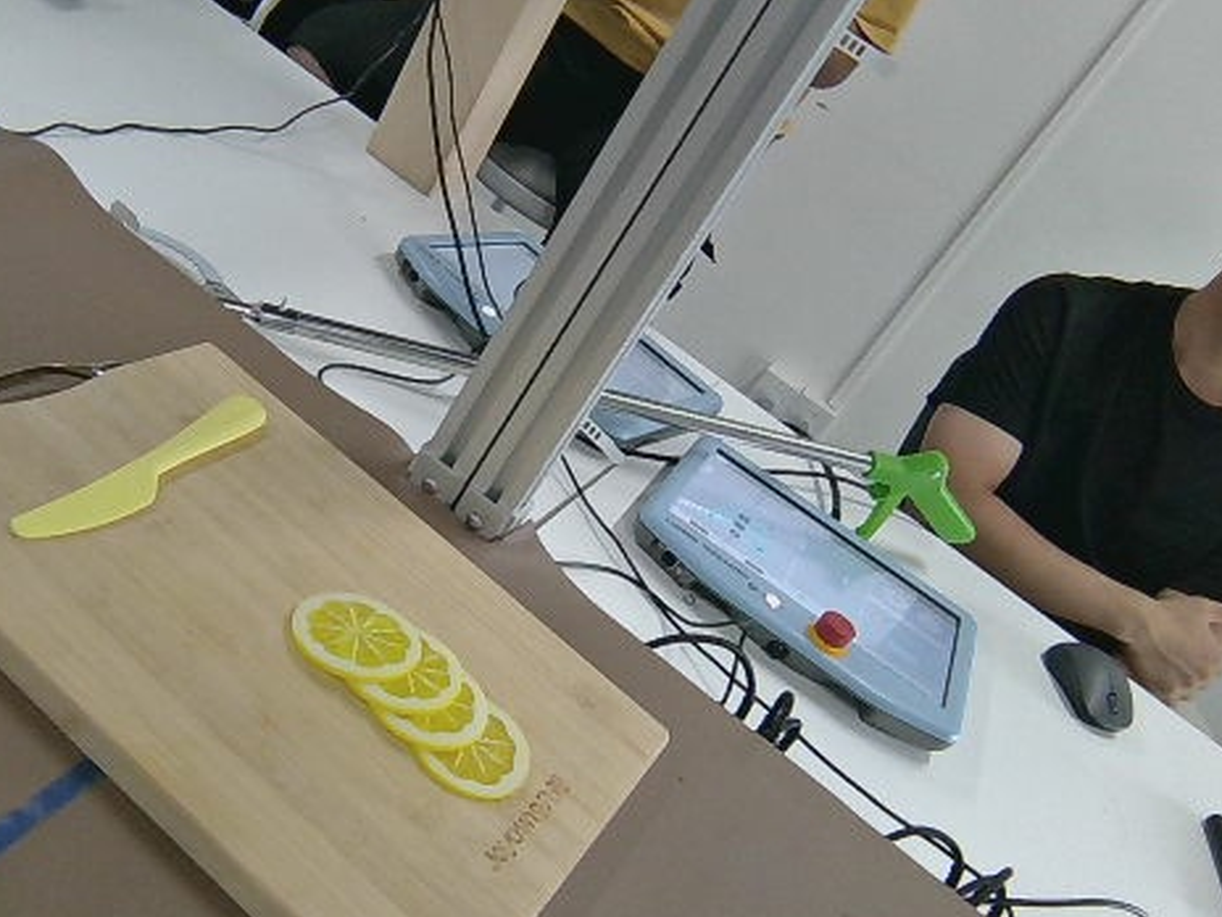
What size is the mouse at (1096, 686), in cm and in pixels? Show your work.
True size: about 9.1 cm
Endpoints: (1070, 641), (1120, 728)
Apparent size = sqrt((1120 - 1070)^2 + (728 - 641)^2) = 100 px
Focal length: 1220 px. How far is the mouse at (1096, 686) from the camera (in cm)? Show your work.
Depth = focal length * true size / apparent size = 1220 * 9.1 / 100 = 111.0 cm
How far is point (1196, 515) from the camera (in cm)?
137.2
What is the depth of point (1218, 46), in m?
2.04
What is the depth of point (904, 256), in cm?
236.2
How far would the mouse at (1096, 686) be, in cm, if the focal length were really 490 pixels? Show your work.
Depth = focal length * true size / apparent size = 490 * 9.1 / 100 = 44.6 cm
